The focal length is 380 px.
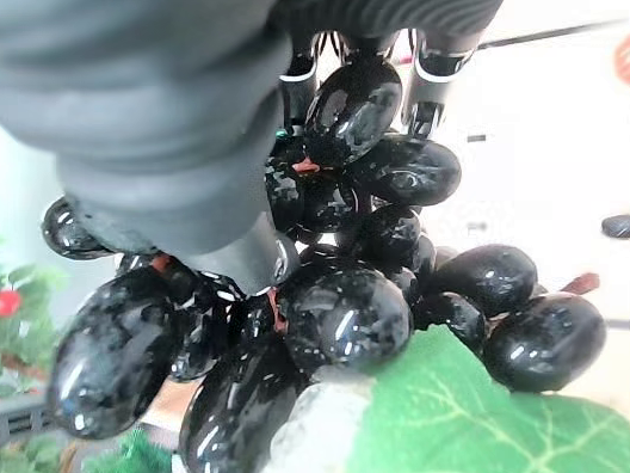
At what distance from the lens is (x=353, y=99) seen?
96 mm

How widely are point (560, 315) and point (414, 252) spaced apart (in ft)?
0.13

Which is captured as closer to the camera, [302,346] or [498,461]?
[498,461]

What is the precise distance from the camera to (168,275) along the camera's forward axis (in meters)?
0.09

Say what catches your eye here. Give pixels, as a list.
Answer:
- grapes [335, 292]

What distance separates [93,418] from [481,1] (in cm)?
10.8

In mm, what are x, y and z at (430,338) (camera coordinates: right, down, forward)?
(25, 22, 83)

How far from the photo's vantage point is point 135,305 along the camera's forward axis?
3.11 inches

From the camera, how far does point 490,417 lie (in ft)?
0.23

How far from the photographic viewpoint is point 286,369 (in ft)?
0.28

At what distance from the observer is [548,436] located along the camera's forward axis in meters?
0.07

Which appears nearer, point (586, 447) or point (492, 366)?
point (586, 447)

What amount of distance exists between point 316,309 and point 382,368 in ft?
0.06

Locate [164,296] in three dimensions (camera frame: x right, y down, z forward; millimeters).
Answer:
(-34, 14, 84)

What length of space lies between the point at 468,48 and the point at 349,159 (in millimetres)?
42

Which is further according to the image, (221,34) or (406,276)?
(406,276)

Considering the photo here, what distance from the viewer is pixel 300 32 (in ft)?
0.24

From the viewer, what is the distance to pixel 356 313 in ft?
0.26
